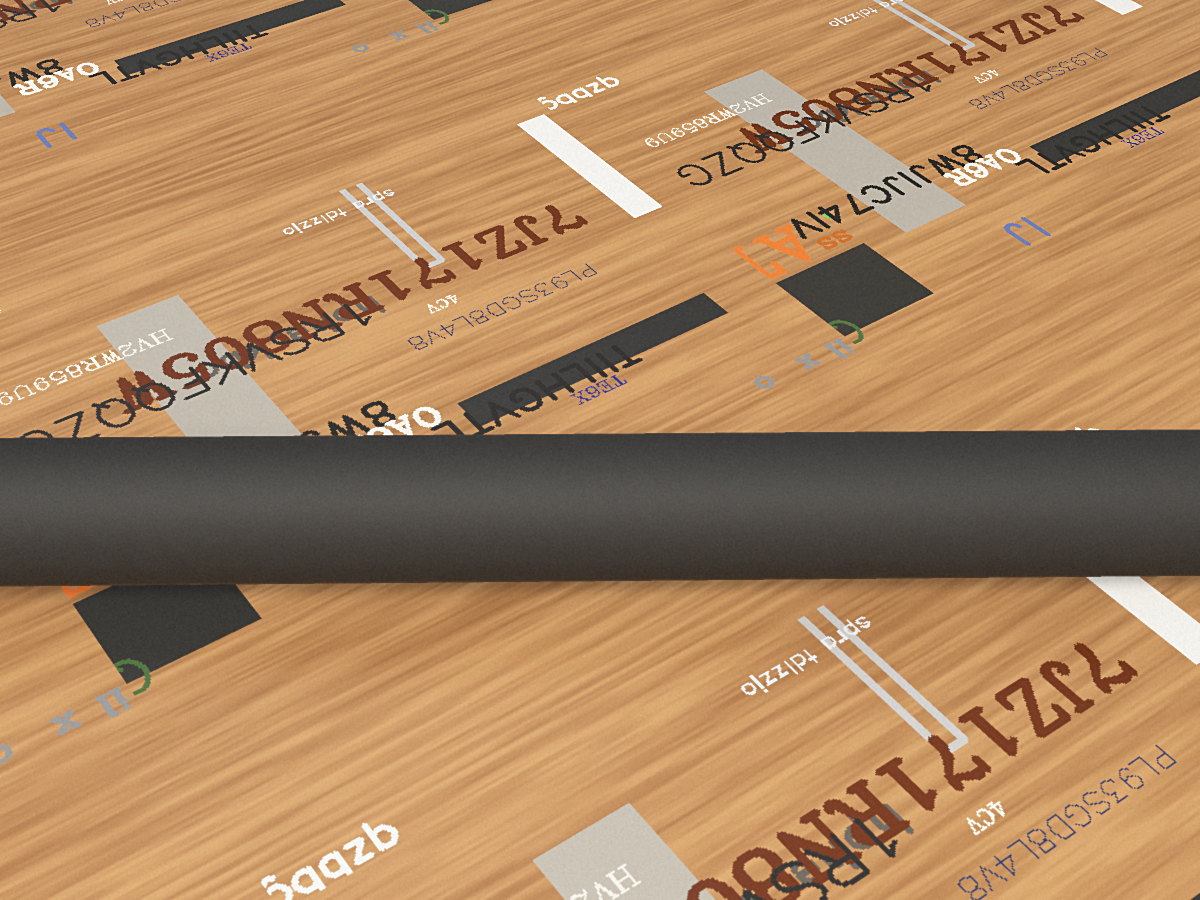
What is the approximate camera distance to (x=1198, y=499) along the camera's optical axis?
11.39 inches

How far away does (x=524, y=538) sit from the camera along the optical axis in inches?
11.33

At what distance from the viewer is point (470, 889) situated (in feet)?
0.851

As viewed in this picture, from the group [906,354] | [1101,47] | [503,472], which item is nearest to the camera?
[503,472]

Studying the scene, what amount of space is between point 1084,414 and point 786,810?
11.2 centimetres

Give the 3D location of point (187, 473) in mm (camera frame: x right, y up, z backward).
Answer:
(-67, -4, -287)

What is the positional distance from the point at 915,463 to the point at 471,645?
7.9 cm

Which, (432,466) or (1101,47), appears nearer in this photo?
(432,466)

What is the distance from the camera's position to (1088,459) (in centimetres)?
29.1

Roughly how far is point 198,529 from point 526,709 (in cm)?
6.0

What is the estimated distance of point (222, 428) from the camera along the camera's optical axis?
0.333 metres

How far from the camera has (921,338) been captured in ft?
1.163

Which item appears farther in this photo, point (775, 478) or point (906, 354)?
point (906, 354)

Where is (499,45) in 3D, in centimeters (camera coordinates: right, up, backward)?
(-2.5, 10.0, -43.8)

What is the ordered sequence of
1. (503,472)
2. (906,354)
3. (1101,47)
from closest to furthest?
(503,472) < (906,354) < (1101,47)

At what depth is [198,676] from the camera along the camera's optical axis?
0.947ft

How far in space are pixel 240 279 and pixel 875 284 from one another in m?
0.131

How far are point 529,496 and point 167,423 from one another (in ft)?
0.280

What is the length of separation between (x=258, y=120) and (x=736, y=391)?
0.466ft

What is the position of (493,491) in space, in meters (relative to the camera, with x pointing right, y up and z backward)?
(-0.017, -0.007, -0.287)

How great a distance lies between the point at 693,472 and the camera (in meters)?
0.289

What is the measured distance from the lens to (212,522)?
286 mm

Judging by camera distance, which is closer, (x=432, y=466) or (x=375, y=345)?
(x=432, y=466)
